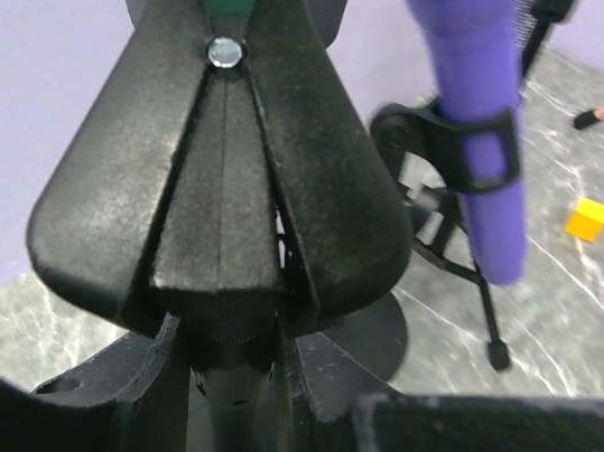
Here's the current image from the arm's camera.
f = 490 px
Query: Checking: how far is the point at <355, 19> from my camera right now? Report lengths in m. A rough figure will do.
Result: 0.48 m
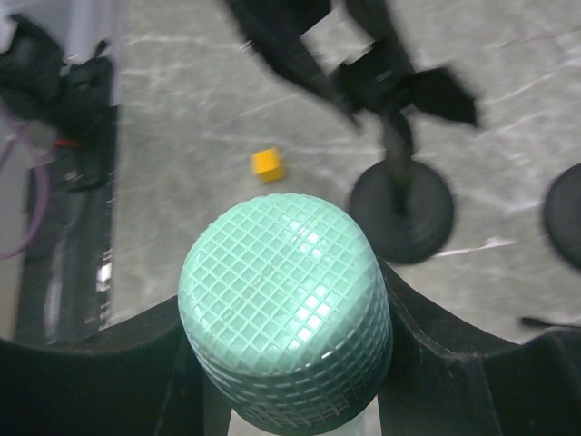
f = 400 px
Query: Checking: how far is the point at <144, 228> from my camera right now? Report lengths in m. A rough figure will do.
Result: 0.48 m
